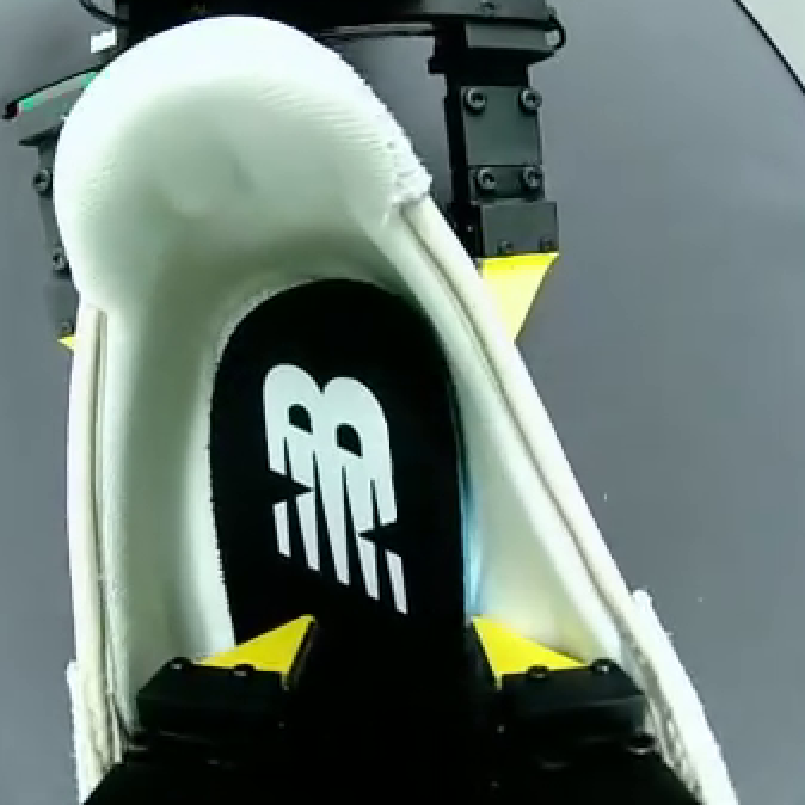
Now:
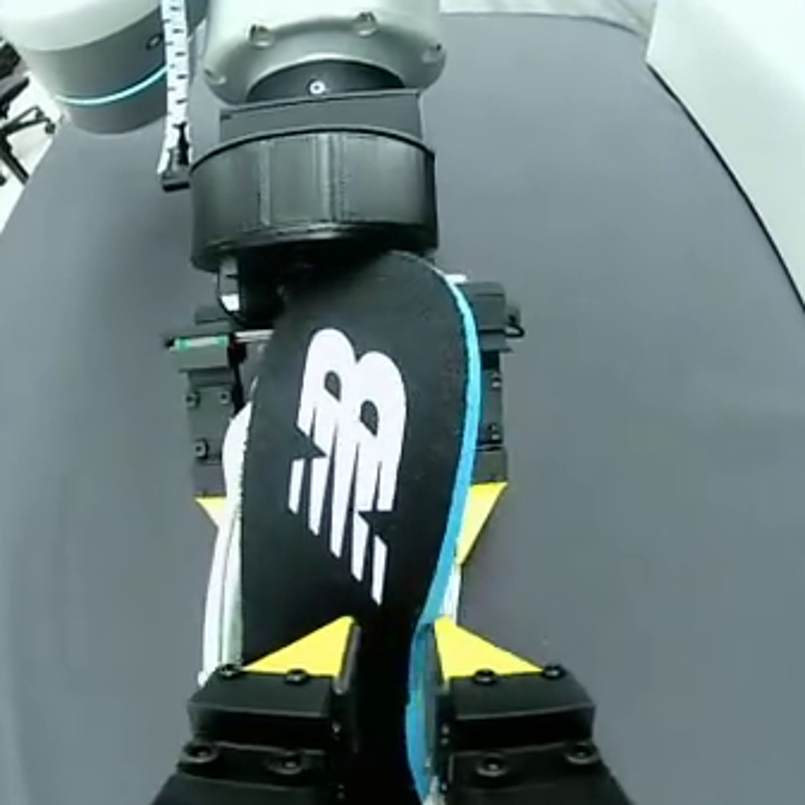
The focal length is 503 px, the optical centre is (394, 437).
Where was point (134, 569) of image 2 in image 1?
[18, 482]
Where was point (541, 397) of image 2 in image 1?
[552, 174]
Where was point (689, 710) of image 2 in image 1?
[769, 577]
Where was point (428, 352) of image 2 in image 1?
moved
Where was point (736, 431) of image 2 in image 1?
[780, 236]
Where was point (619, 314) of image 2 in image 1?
[630, 91]
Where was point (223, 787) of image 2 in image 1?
on the gripper
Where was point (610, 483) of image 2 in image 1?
[656, 283]
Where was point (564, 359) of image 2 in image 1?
[574, 132]
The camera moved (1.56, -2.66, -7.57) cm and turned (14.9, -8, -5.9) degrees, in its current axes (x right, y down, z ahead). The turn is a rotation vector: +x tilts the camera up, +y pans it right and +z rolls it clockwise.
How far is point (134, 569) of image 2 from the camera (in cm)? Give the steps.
Same point in image 1: (18, 482)
Lens distortion: too large to triangulate
Depth by eye ≈ 23.6 cm
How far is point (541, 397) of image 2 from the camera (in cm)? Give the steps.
Same point in image 1: (552, 174)
Lens distortion: too large to triangulate
Depth by eye ≈ 24.6 cm
